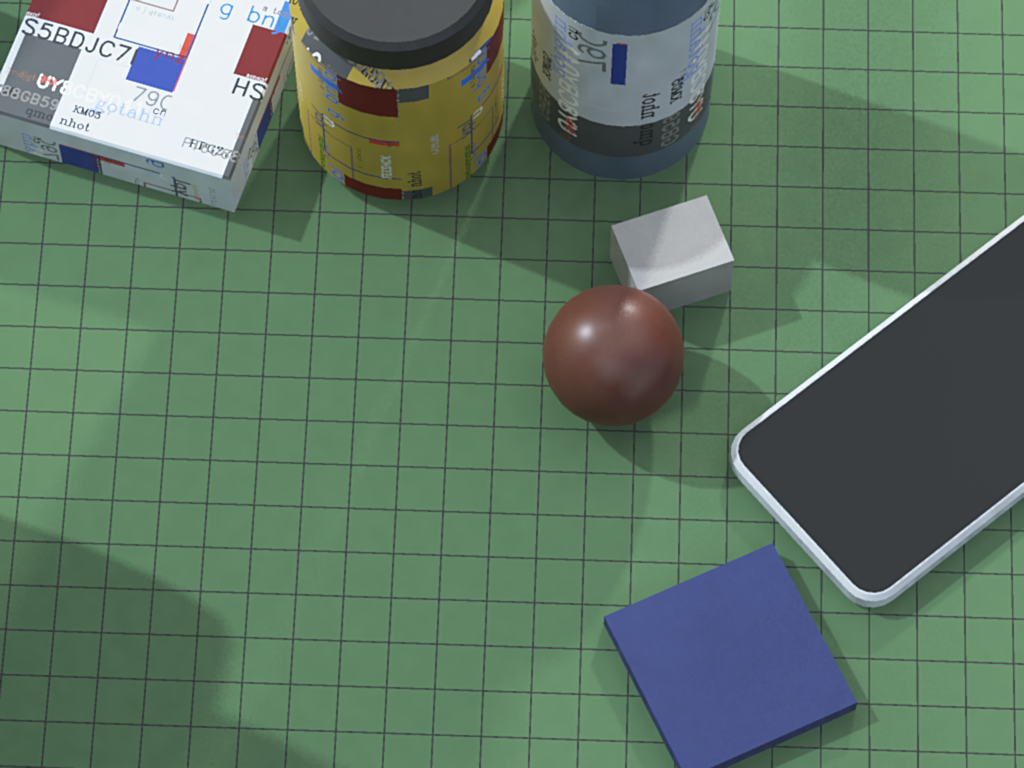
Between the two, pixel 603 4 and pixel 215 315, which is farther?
pixel 215 315

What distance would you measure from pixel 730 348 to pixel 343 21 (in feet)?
0.536

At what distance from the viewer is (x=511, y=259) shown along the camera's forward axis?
4.103ft

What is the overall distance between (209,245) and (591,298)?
0.425 ft

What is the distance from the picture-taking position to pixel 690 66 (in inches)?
47.71

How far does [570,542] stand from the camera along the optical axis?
1211mm

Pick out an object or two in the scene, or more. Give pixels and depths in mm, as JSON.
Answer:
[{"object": "tile", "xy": [730, 662], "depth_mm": 1188}, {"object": "ball", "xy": [613, 355], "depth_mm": 1192}]

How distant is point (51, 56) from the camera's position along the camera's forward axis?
49.38 inches

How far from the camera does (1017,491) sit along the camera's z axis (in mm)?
1210

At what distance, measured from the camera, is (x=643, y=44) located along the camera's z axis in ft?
3.888

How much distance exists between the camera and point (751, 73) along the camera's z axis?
1.278 m

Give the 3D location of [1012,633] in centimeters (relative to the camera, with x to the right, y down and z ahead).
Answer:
(14.9, 7.4, 119.9)

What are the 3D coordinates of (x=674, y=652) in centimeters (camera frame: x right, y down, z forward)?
(4.8, 7.9, 118.9)

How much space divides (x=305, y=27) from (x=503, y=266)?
107 mm

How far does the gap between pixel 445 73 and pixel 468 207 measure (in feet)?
0.258

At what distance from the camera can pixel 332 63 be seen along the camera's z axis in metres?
1.190
